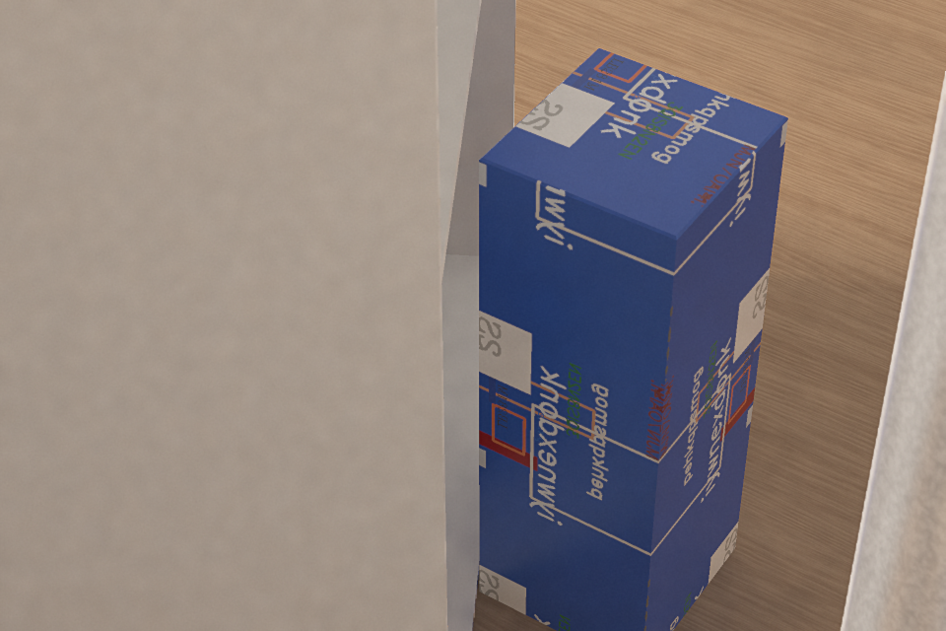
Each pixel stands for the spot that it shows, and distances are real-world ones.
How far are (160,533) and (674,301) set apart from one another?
0.564ft

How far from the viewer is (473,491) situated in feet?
2.698

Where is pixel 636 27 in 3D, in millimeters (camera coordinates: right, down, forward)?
(85, -149, 1072)

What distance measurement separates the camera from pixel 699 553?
2.513 feet

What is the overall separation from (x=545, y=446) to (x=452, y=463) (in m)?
0.124

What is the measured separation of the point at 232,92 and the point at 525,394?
240 millimetres

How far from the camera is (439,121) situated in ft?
1.913

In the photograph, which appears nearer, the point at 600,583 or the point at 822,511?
the point at 600,583

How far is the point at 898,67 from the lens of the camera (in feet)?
3.428

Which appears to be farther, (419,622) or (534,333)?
(534,333)

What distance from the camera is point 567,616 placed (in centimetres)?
76.6

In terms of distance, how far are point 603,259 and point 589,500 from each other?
0.110 meters

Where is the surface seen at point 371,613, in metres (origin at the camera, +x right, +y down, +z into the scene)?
(-0.030, 0.089, 0.616)

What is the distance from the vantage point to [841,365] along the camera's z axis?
88.3 centimetres

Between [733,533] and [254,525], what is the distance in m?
0.261

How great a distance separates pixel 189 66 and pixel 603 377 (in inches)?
9.16

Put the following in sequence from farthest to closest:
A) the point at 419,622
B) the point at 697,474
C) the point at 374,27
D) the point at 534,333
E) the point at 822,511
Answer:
the point at 822,511 → the point at 697,474 → the point at 534,333 → the point at 419,622 → the point at 374,27

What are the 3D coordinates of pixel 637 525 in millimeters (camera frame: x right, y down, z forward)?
(56, 72, 711)

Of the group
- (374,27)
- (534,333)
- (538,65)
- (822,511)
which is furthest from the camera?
(538,65)

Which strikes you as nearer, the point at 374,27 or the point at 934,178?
the point at 934,178

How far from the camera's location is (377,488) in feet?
1.900

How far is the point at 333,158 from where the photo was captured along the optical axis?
0.502 meters

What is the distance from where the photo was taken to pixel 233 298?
535 mm
